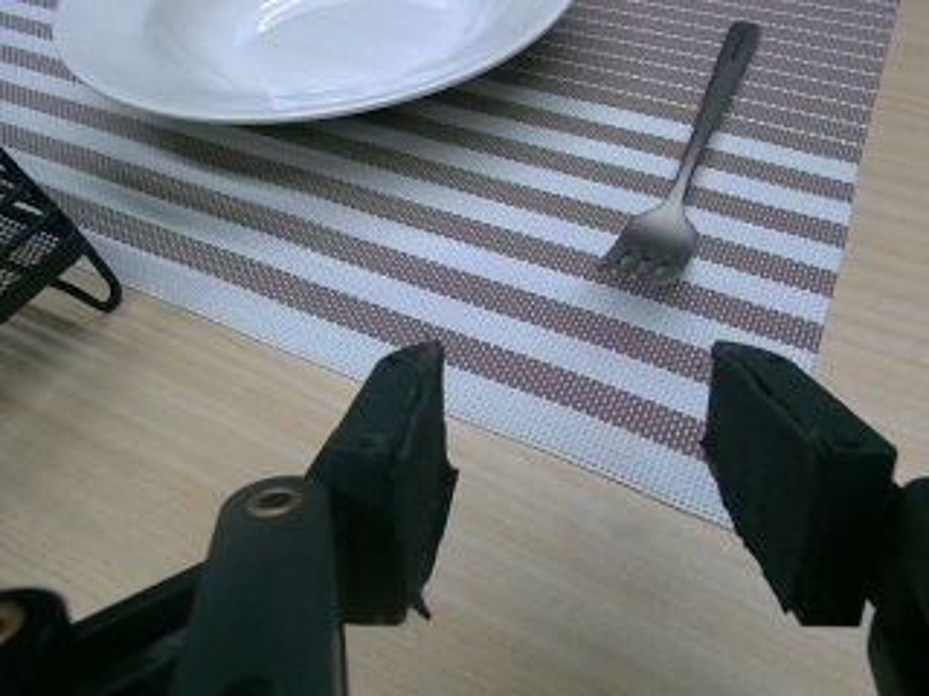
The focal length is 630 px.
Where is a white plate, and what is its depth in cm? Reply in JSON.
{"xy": [224, 62], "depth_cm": 26.8}
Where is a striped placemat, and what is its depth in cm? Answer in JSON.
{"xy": [370, 233], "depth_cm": 21.4}
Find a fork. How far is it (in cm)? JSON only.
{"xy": [651, 250], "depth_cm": 19.9}
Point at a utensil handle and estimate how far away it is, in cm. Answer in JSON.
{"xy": [741, 39], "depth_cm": 27.2}
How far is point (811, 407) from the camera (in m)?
0.078
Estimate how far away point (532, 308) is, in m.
0.192
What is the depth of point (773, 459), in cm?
8.0
